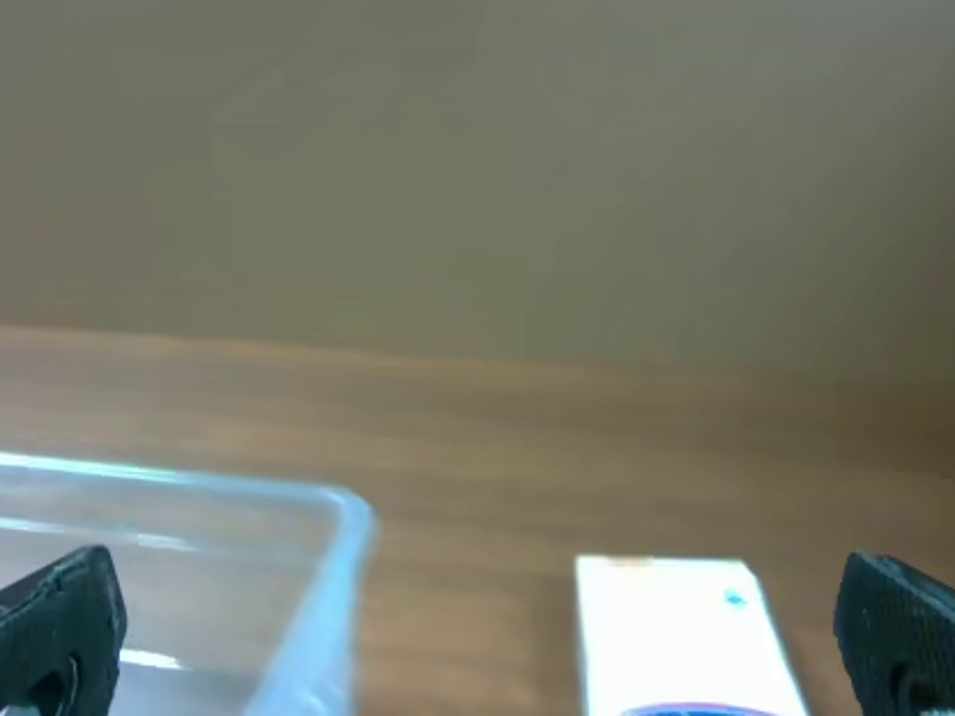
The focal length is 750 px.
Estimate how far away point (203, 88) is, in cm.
58.5
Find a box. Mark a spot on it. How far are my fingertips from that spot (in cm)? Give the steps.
Where the fingertips would meet: pixel (497, 587), depth ≈ 9.5 cm
Box: pixel (680, 627), depth ≈ 31.6 cm
Forward = object depth - fingertip depth = 31.6 - 9.5 = 22.1 cm
Right of the fingertips ≈ 7.7 cm
Down from the fingertips ≈ 9.9 cm
Straight-line distance = √(forward² + right² + down²) = √(22.1² + 7.7² + 9.9²) = 25.4 cm
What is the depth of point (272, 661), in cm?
34.0
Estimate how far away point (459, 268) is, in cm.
62.2
